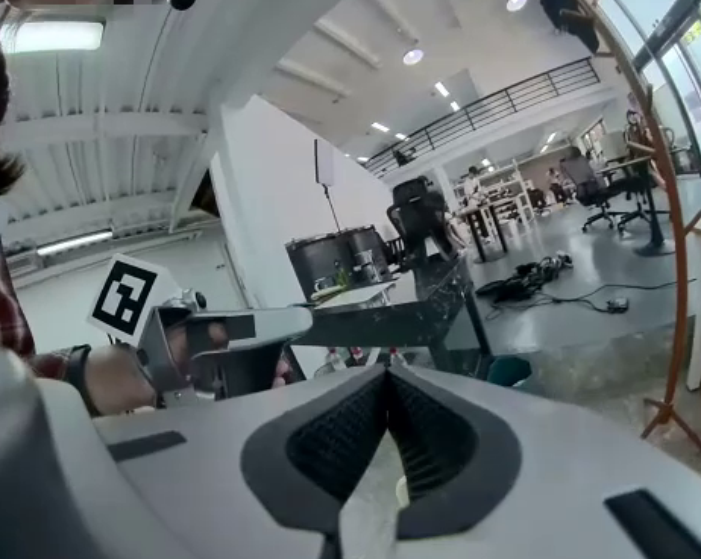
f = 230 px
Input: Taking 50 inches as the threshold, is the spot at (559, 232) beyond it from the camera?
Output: yes
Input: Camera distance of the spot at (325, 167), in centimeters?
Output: Maybe 197.5 centimeters.
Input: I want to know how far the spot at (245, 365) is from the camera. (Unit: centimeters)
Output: It's roughly 18.9 centimeters from the lens.
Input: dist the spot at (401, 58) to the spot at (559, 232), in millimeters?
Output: Somewhere around 5697 millimeters.
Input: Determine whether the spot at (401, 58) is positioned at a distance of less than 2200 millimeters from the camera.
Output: no
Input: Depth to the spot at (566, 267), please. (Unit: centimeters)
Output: Close to 147.2 centimeters.
